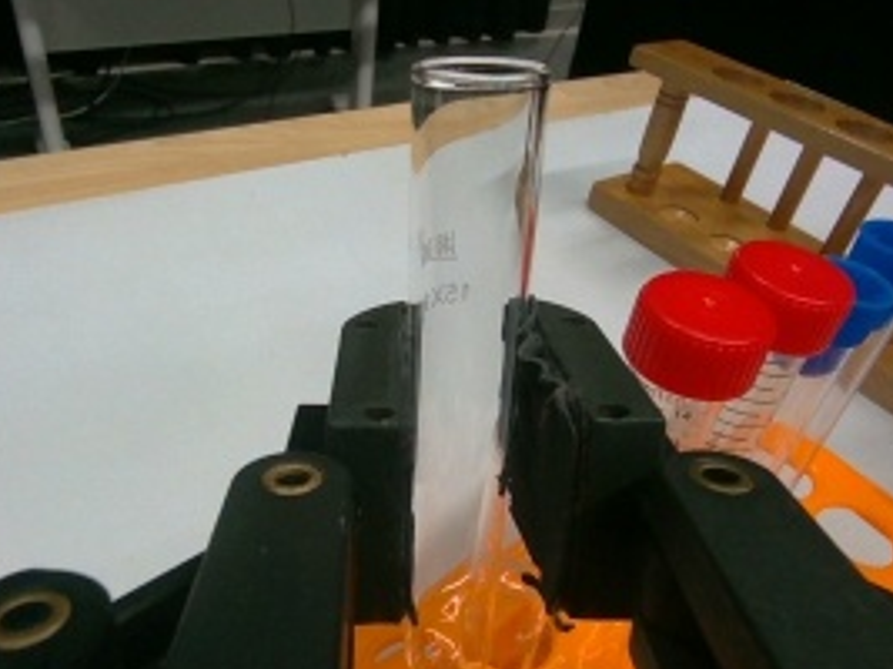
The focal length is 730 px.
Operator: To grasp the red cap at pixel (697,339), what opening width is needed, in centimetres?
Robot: 2.0
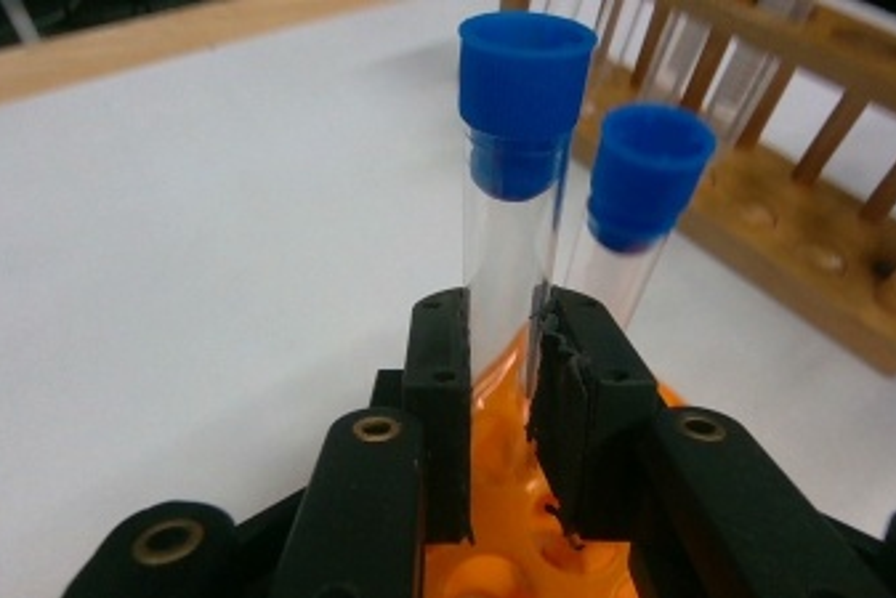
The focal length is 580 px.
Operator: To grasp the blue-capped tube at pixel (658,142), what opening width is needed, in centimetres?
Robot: 1.3
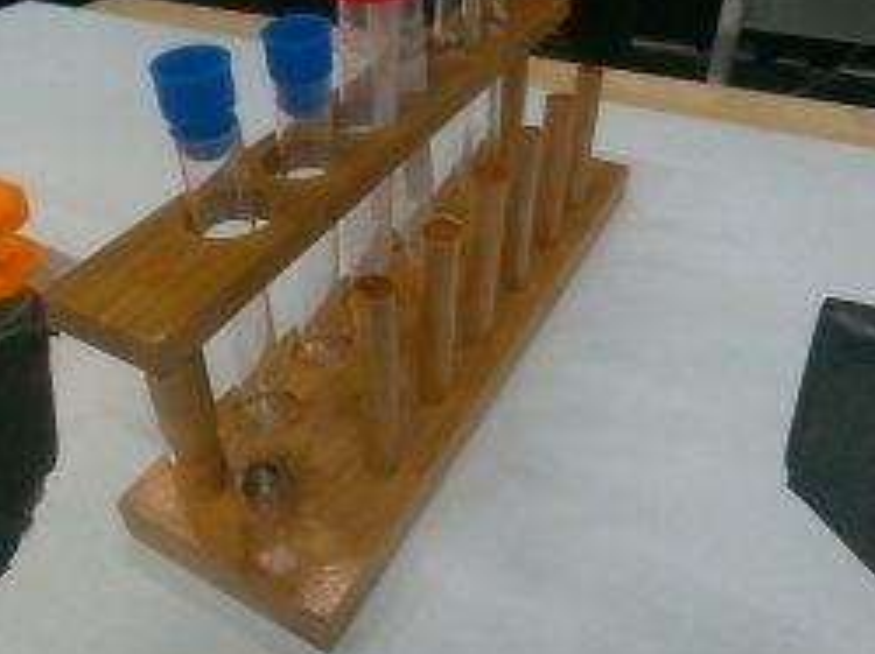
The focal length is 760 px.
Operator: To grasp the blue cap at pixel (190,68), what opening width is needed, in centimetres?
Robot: 1.5
